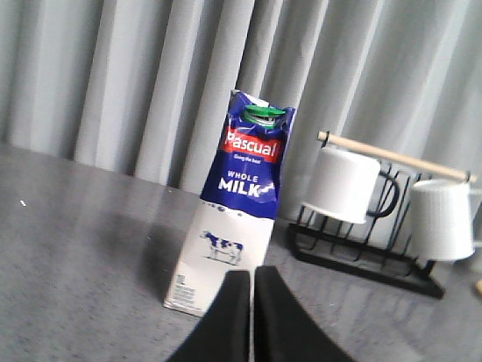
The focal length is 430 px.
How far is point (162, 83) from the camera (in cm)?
73.2
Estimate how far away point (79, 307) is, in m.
0.351
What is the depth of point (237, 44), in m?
0.722
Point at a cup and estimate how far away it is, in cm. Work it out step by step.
Position in the image: (441, 215)
Opposite edges: (451, 180), (453, 259)
Size in the image = sqrt((453 - 451)**2 + (259 - 180)**2) = 79 px
Actual size ~ 11.0 cm
Depth = focal length * actual size / size in the image = 430 * 11.0 / 79 = 59.9 cm
